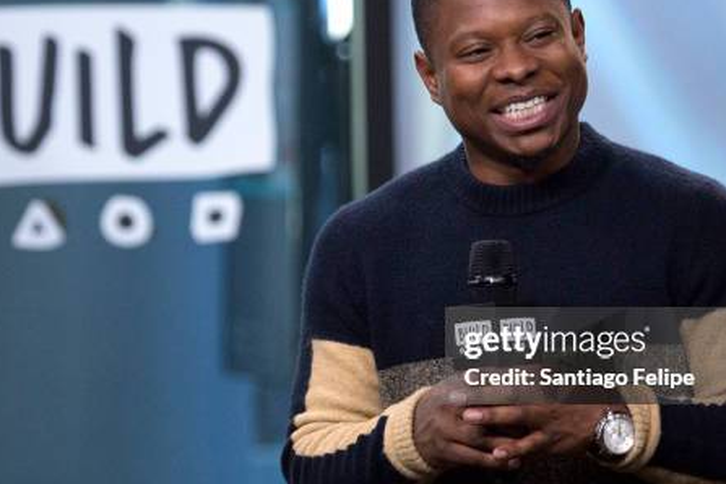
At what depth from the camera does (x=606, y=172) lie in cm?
439

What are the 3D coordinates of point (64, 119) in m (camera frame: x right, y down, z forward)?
(-0.74, -0.30, 8.19)

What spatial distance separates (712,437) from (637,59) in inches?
131

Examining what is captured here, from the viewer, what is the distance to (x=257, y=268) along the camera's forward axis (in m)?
8.30

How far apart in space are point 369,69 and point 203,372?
0.86m

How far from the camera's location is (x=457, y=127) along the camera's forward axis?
4.46m

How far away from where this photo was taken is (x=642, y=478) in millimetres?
4129

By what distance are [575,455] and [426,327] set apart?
36 cm

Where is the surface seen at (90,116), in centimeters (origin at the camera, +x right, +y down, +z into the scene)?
(-67, -31, 819)

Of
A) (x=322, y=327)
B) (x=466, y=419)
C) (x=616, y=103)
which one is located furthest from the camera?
(x=616, y=103)

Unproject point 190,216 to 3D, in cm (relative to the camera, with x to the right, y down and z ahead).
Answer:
(-43, -6, 824)

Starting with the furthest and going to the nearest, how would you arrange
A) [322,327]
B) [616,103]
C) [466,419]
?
[616,103]
[322,327]
[466,419]

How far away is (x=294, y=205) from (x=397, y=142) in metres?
0.30

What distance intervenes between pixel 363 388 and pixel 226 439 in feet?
12.4

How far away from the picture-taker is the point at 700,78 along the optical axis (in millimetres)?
7178

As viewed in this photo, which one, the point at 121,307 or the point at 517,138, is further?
the point at 121,307

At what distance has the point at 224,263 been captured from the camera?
8273 millimetres

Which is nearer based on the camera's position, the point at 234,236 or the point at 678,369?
the point at 678,369

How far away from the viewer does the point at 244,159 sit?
8281 millimetres

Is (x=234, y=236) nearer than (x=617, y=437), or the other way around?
(x=617, y=437)

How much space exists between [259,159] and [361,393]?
3796mm

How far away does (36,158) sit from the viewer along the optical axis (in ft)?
27.0

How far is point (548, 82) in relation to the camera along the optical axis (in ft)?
13.8
